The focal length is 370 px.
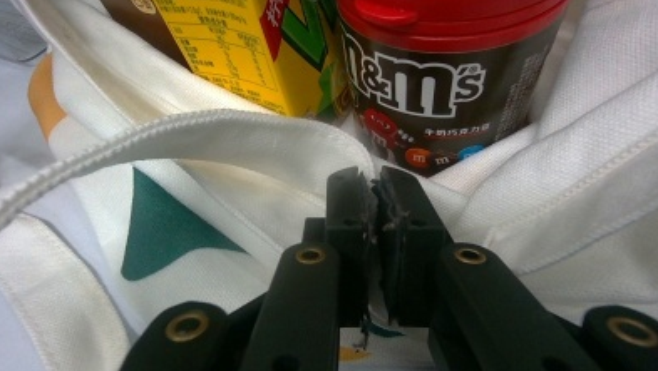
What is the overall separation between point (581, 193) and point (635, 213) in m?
0.013

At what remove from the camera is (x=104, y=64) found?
13.9 centimetres

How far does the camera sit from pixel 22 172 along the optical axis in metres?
0.177

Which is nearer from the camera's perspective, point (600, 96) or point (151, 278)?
point (600, 96)

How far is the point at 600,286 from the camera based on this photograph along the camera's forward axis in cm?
10.4

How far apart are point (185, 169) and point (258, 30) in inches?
1.69

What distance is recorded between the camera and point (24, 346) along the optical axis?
0.410 ft

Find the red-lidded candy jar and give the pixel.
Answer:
(446, 66)

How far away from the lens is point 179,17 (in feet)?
0.366

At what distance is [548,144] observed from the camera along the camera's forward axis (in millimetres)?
97

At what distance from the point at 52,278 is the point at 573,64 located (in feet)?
0.636

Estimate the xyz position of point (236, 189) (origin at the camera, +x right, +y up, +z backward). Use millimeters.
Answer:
(-24, -1, -97)

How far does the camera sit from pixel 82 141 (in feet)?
0.478

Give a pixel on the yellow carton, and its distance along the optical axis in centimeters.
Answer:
(236, 47), 10.9 centimeters

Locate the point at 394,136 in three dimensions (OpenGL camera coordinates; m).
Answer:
(0.022, 0.017, -0.123)

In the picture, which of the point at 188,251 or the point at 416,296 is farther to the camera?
the point at 188,251

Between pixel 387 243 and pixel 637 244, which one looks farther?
pixel 637 244

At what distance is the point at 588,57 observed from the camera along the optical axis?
0.351 feet

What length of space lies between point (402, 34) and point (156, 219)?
9.7cm
